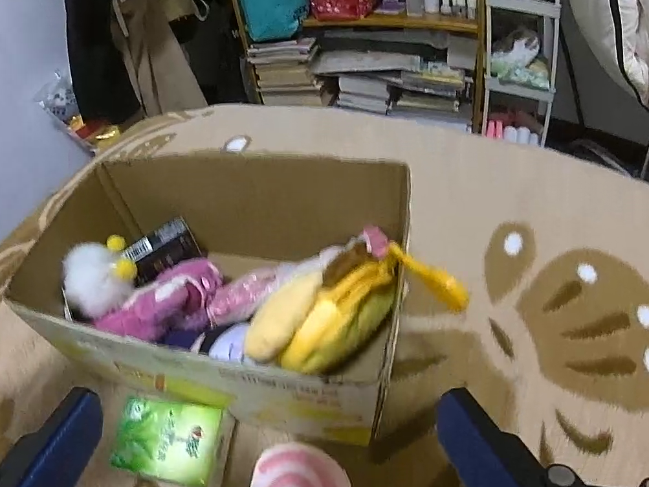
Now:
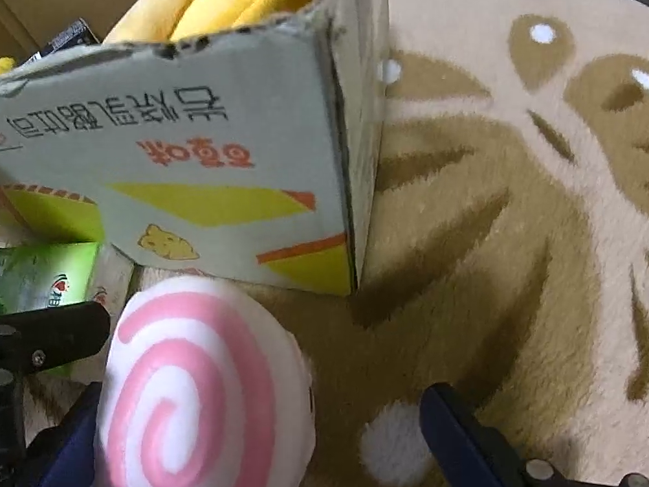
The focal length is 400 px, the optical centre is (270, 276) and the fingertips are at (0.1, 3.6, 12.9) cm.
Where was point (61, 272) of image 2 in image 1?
[196, 425]
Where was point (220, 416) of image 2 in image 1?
out of view
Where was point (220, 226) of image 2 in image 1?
[308, 418]
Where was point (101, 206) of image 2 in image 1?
[240, 398]
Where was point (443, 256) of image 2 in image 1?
[423, 424]
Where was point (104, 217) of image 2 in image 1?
[236, 401]
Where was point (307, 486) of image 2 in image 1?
out of view
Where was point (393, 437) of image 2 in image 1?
out of view
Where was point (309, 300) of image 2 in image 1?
[346, 448]
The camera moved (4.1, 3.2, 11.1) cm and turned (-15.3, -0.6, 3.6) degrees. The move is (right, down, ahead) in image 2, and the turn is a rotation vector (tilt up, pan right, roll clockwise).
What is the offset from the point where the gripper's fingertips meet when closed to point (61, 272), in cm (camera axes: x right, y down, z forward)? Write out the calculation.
Same point in image 1: (196, 425)
Lens distortion: too large to triangulate
Depth by eye ≈ 14.0 cm
Right of the camera ≈ -8.1 cm
Down from the camera ≈ -0.1 cm
Offset = (right, down, depth) − fingertips = (-8.1, -0.1, 14.0) − (0.1, 3.6, 12.9) = (-8.2, -3.7, 1.1) cm
Between the fingers? no
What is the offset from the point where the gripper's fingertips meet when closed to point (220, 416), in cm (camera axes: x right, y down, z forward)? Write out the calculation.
Same point in image 1: out of view, so can't triangulate
Depth by eye ≈ 8.8 cm
Right of the camera = (x − centre x) × depth ÷ focal length = (220 − 270) × 8.8 ÷ 400 = -1.1 cm
Down from the camera = (y − centre y) × depth ÷ focal length = (416 − 276) × 8.8 ÷ 400 = 3.1 cm
Offset = (right, down, depth) − fingertips = (-1.1, 3.1, 8.8) − (0.1, 3.6, 12.9) = (-1.2, -0.5, -4.1) cm
Between the fingers? maybe
